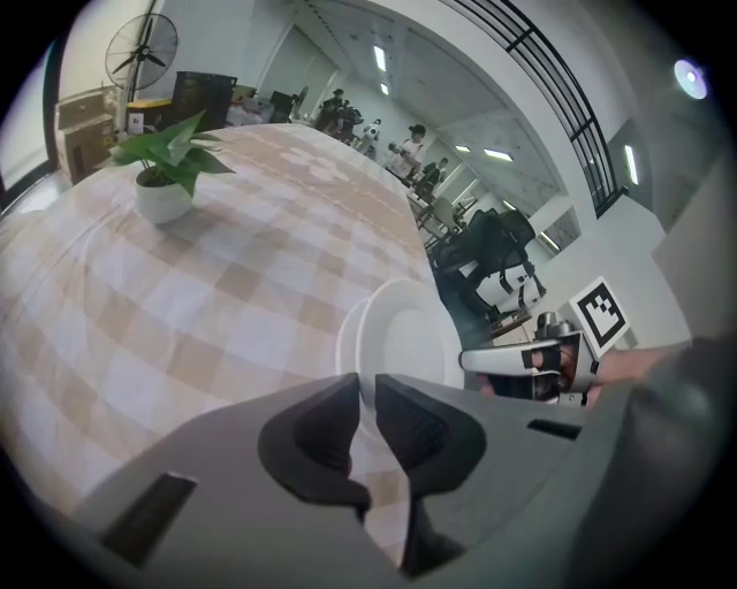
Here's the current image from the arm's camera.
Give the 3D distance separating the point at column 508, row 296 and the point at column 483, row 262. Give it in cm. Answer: I'd say 146.7cm.
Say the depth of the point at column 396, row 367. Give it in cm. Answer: The point at column 396, row 367 sits about 13.1cm away.
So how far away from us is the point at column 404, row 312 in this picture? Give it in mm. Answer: 143mm from the camera.
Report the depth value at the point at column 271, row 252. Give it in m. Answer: The point at column 271, row 252 sits about 0.158m away.
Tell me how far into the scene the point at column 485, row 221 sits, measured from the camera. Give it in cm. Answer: Looks like 113.4cm.
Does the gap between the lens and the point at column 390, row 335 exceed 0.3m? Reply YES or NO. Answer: NO
